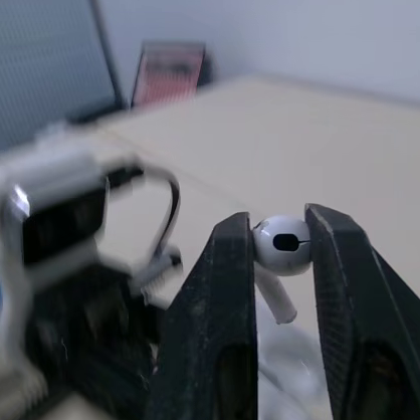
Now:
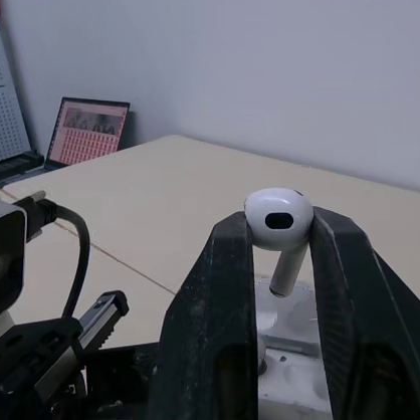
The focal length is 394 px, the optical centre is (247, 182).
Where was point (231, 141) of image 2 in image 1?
[308, 73]
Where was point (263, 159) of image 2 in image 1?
[342, 90]
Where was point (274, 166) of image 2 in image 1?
[354, 96]
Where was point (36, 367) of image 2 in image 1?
moved
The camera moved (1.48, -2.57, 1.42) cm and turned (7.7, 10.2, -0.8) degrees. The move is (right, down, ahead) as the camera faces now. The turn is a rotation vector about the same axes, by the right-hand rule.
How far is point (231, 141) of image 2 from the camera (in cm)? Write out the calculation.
In image 1: (308, 73)
Lens distortion: small
With the camera's turn undone = (308, 73) rotated by (-7.7, -10.2, 0.8) degrees = (238, 130)
Disparity in y = 130 - 141 = -11 px
Pixels from centre = 130 - 182 = -52 px
Depth = (focal length × move down - pixels from centre × move ahead) / disparity = (394 × (-2.57) - (-52) × 1.42) / (-11) = (-1012.58 - (-73.84)) / (-11) = -938.74 / (-11) = 85.3 cm
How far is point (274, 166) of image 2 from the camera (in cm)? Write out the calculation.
In image 1: (354, 96)
Lens distortion: small
With the camera's turn undone = (354, 96) rotated by (-7.7, -10.2, 0.8) degrees = (281, 153)
Disparity in y = 153 - 166 = -13 px
Pixels from centre = 153 - 182 = -29 px
Depth = (focal length × move down - pixels from centre × move ahead) / disparity = (394 × (-2.57) - (-29) × 1.42) / (-13) = (-1012.58 - (-41.18)) / (-13) = -971.4 / (-13) = 74.7 cm
